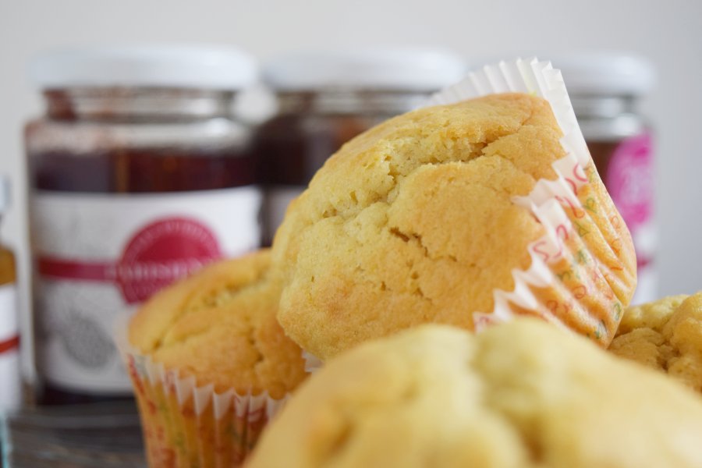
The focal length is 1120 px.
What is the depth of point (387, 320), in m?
0.21
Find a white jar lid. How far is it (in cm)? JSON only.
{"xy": [145, 67], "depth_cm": 33.1}
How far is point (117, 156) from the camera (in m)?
0.33
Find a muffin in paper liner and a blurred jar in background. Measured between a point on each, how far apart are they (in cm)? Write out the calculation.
Muffin in paper liner: pixel (567, 218), depth ≈ 21.5 cm
Blurred jar in background: pixel (129, 196), depth ≈ 33.3 cm
Gap in the image plane ≈ 10.8 cm
Depth gap = 33.3 − 21.5 = 11.8 cm
Straight-line distance = √(gap in the image plane² + depth gap²) = √(10.8² + 11.8²) = 16.0 cm
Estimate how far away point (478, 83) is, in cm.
24.7
